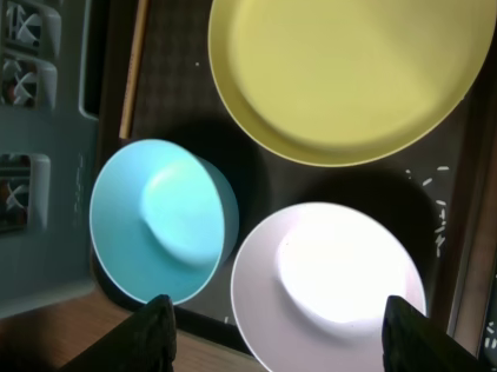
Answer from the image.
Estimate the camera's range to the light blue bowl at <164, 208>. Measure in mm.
324 mm

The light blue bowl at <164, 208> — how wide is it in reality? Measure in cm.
11.4 cm

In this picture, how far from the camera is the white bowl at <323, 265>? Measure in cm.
27.1 cm

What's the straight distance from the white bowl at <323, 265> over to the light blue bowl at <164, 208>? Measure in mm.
144 mm

